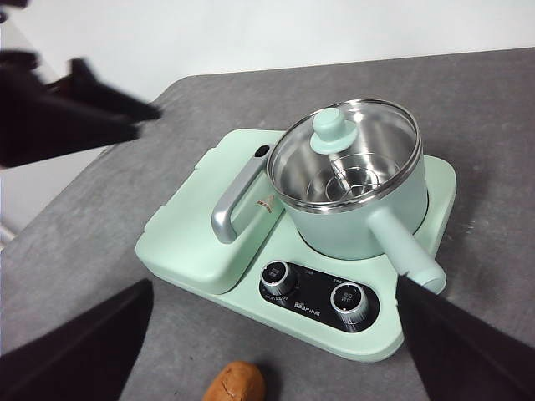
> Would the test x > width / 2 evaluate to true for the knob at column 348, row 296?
Yes
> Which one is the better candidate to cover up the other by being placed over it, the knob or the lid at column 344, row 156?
The lid
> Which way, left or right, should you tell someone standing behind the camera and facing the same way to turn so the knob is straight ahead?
Right
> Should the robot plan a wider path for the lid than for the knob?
Yes
